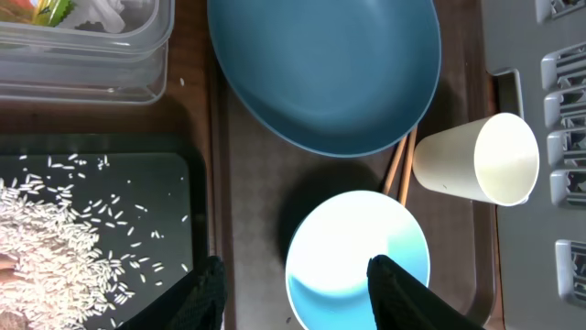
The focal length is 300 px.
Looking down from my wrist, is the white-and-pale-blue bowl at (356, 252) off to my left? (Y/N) N
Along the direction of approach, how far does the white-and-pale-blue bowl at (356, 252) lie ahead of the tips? 14.0cm
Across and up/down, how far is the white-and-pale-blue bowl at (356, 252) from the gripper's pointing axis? right: 5.7cm, down: 12.0cm
